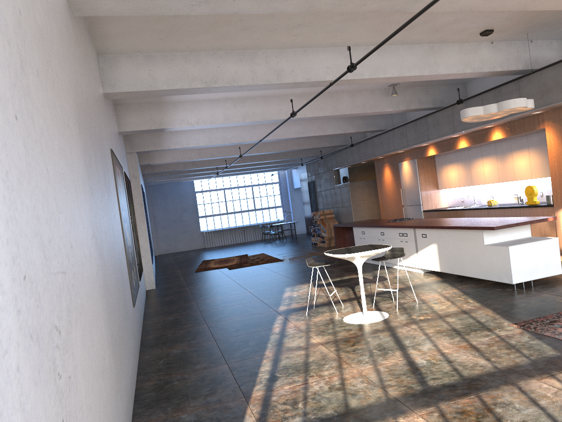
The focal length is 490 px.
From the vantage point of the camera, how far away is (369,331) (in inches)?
235

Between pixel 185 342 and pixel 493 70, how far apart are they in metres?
6.66

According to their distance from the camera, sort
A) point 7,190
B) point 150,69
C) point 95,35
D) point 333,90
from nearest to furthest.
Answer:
point 7,190
point 95,35
point 150,69
point 333,90

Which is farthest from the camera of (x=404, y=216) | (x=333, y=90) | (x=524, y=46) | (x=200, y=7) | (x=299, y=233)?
(x=299, y=233)

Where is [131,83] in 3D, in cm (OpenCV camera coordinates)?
(-231, -188, 660)

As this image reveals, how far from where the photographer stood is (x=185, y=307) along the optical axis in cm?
913

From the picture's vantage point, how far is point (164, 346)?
6521 mm

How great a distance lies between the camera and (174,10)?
4233 millimetres

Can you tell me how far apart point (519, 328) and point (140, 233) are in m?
9.49

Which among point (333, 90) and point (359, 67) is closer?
point (359, 67)

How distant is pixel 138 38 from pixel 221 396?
14.5ft

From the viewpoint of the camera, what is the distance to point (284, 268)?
507 inches

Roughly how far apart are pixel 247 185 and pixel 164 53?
771 inches

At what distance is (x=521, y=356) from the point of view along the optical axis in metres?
4.47

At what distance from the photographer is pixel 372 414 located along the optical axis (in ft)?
12.2

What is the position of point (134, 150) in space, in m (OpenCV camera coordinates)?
(-4.16, -1.76, 12.10)

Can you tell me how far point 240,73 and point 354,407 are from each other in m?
4.98

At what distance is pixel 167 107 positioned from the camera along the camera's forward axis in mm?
9549

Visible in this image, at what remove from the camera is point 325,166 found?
60.0ft

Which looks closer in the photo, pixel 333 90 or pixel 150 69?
pixel 150 69

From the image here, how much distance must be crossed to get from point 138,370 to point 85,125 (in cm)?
302

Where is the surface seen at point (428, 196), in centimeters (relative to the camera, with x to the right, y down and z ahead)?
(343, -66, 1310)

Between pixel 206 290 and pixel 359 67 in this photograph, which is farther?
pixel 206 290
